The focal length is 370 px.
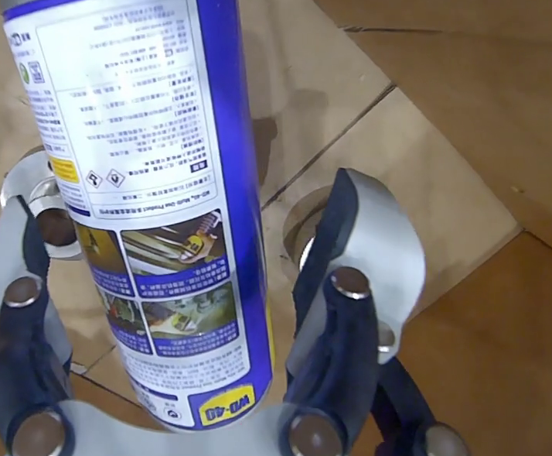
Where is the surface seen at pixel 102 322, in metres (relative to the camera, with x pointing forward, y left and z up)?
(0.195, 0.092, -0.053)

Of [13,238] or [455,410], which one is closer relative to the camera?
[13,238]

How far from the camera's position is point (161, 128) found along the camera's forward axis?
2.80 inches

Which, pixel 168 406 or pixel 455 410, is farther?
pixel 455 410

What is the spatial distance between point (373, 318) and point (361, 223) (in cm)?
2.3

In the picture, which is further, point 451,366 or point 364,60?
point 451,366

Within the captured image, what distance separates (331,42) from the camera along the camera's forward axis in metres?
0.15

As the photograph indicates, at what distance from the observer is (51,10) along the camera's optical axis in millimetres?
58

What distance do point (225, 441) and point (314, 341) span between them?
0.089ft

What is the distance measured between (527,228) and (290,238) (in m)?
0.12

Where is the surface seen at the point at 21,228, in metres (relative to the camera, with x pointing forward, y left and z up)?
(0.094, 0.070, -0.003)

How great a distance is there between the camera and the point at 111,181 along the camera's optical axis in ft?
0.25

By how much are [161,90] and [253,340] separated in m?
0.07

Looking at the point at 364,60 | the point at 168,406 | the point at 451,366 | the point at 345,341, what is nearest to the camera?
the point at 345,341

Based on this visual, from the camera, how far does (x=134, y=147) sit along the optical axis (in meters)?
0.07

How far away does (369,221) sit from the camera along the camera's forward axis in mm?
99

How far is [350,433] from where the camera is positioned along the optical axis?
72 mm

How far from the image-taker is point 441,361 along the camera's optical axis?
209 mm

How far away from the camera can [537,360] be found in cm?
18.4

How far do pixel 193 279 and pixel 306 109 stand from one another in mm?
95

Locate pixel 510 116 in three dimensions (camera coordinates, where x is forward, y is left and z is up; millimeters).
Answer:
(112, -64, 30)

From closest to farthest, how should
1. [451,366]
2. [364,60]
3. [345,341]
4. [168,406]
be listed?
[345,341], [168,406], [364,60], [451,366]

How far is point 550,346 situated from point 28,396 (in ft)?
0.65
